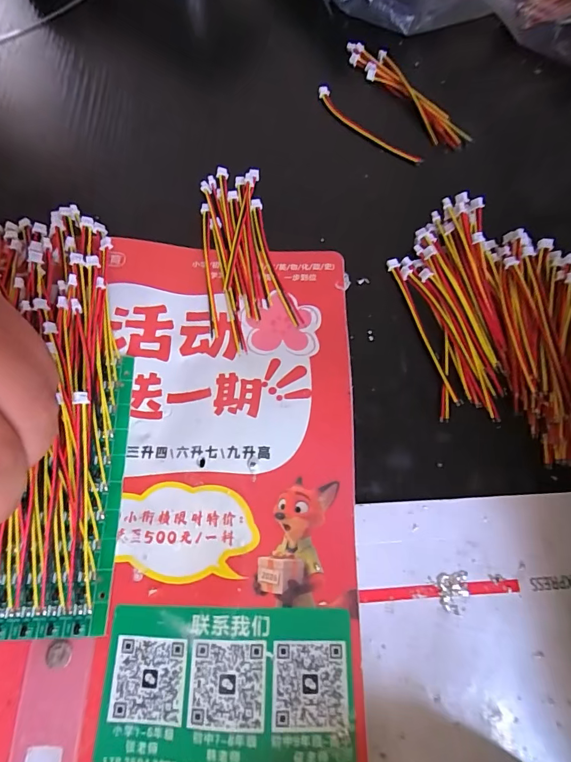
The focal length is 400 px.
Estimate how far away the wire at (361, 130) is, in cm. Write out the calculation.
Endpoints: (317, 88), (418, 164)
Physical size ≈ 6.7 cm
Size in pixels = √((418 - 317)² + (164 - 88)²) = 126 px
Distance = focal length × physical size / size in pixels = 400 × 6.7 / 126 = 21.3 cm
